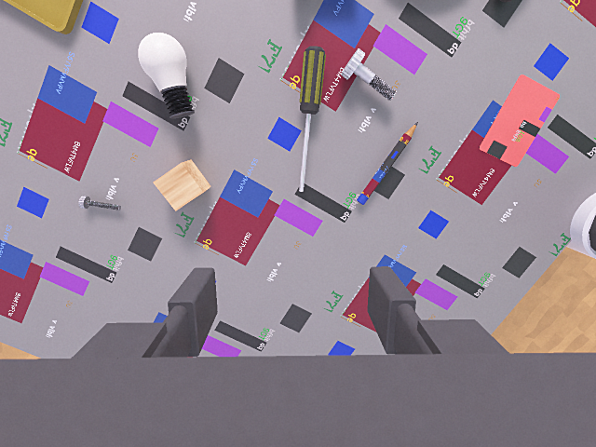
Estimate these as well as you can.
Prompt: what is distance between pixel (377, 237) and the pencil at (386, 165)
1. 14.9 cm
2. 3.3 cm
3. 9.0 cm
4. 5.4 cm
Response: 3

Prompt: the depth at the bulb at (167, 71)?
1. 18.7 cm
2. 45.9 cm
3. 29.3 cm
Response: 3

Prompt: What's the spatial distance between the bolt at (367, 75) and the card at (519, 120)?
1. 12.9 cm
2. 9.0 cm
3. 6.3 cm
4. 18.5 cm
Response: 4

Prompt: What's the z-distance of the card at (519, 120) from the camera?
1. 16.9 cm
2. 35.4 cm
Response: 2

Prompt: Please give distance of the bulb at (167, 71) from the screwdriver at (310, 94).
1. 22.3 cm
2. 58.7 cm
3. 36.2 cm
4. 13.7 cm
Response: 4

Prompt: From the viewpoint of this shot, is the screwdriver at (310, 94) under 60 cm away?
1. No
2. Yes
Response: 2

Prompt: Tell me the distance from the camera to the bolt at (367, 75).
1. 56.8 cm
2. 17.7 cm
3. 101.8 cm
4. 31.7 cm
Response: 4

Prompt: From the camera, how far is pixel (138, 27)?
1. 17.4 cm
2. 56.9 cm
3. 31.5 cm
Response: 3

